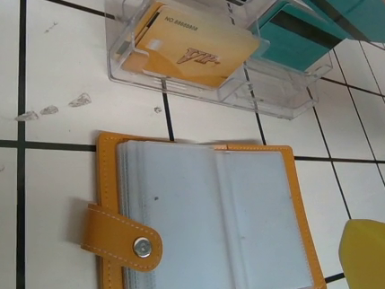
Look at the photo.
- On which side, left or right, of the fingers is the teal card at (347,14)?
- Right.
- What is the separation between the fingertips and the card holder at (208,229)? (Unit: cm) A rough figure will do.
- 13 cm.
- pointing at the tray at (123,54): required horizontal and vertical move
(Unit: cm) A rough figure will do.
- 3 cm left; 0 cm up.
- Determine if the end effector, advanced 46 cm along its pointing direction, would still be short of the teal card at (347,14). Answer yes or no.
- No.
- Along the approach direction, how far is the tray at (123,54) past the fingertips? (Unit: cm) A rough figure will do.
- 15 cm.
